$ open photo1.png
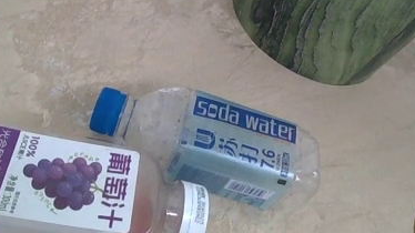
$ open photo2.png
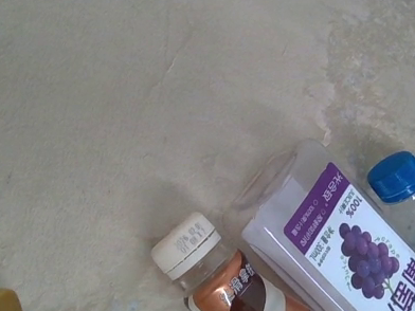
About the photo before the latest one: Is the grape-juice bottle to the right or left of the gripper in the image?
left
